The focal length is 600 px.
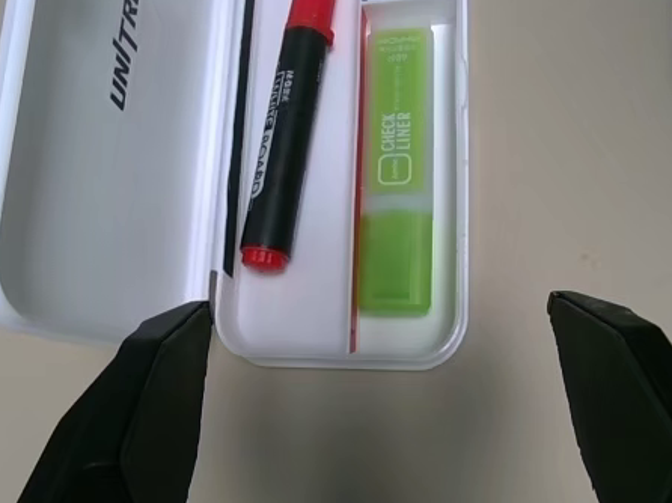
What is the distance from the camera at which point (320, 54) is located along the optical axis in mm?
228

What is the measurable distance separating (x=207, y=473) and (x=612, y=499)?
0.483 feet

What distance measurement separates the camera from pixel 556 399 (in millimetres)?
187

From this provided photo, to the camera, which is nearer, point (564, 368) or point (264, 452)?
point (564, 368)

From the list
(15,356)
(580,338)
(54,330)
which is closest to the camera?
(580,338)

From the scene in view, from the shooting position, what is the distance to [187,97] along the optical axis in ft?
0.698

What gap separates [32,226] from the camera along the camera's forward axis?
0.468 ft

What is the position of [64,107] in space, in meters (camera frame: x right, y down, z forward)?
(-0.071, -0.038, 0.158)

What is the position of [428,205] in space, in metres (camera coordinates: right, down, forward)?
(0.032, -0.016, 0.205)

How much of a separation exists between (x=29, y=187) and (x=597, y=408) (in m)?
0.133

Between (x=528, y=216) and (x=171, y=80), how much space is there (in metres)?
0.131

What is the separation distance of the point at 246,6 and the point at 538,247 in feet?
0.485

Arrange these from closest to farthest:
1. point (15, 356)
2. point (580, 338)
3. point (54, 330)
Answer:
point (580, 338) → point (54, 330) → point (15, 356)

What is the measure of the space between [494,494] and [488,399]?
3.0 centimetres

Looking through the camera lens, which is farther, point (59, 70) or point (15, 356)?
point (15, 356)

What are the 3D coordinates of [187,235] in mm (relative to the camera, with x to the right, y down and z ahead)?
(-51, -5, 203)

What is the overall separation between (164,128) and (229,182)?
0.031m

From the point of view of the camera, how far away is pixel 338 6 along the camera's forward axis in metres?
0.240

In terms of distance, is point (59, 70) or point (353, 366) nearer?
point (59, 70)

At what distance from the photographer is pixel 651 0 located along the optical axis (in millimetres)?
219

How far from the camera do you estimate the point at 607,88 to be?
21.3 cm

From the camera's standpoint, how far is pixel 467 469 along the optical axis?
7.32 inches

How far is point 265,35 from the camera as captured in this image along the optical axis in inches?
9.52
